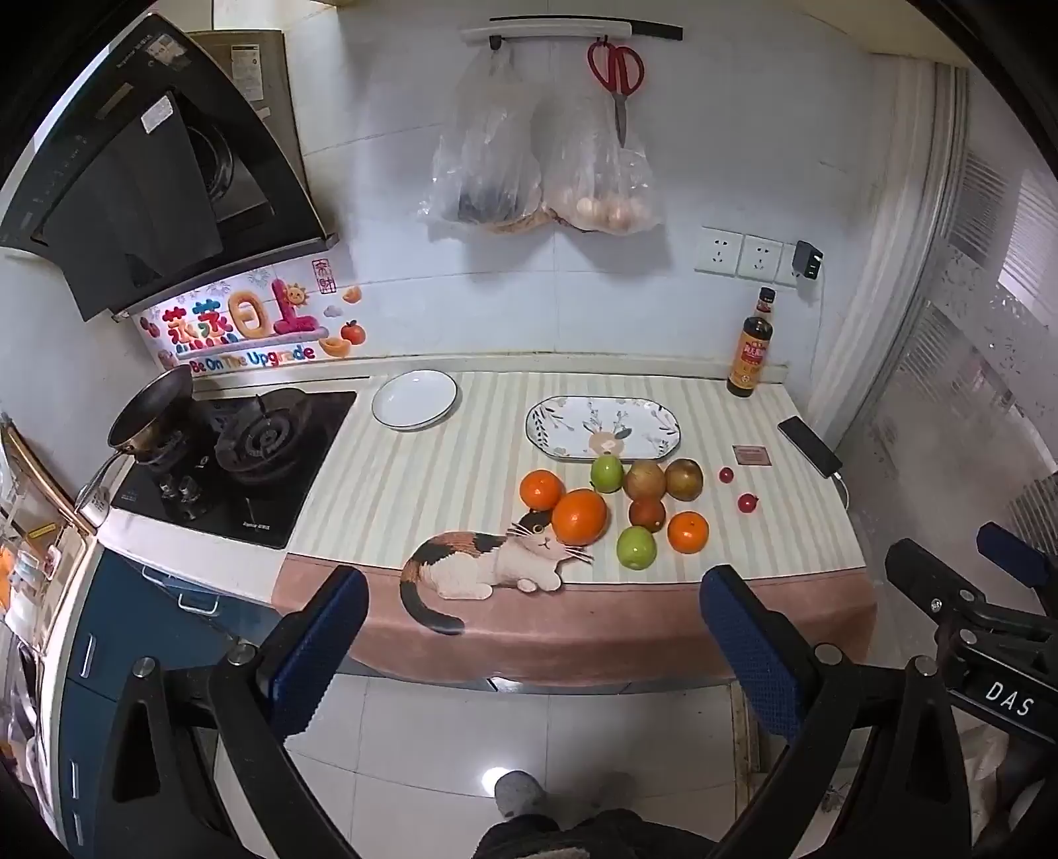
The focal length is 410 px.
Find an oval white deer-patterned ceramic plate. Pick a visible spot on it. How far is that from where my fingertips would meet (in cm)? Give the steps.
Where the fingertips would meet: pixel (531, 554), depth ≈ 13.1 cm
Oval white deer-patterned ceramic plate: pixel (567, 427), depth ≈ 73.6 cm
Ahead = object depth − fingertip depth = 73.6 − 13.1 = 60.5 cm
Right of the fingertips ≈ 6.6 cm
Down from the fingertips ≈ -7.3 cm
Distance = √(ahead² + right² + down²) = √(60.5² + 6.6² + (-7.3)²) = 61.3 cm
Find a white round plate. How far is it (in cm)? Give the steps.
Location: (413, 401)
Opposite edges: (376, 419), (454, 380)
Size in the image = √((454 − 376)² + (419 − 380)²) = 87 px
Physical size ≈ 17.6 cm
Depth = focal length × physical size / size in the image = 410 × 17.6 / 87 = 82.9 cm
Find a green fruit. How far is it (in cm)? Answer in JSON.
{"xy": [637, 550], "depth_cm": 52.1}
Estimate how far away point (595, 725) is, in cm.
99.2
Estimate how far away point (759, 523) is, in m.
0.583
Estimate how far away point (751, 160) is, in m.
0.484
